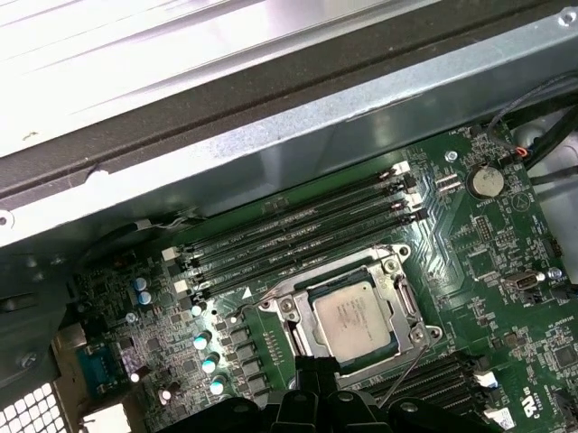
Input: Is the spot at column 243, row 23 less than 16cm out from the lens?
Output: no
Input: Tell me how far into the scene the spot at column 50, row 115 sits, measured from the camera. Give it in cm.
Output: about 25.5cm
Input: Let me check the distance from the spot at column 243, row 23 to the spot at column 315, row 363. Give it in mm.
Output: about 238mm
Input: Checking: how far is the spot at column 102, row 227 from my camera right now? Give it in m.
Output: about 0.159m
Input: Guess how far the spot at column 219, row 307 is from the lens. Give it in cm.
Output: about 22.5cm
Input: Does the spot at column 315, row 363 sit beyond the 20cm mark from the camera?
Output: no
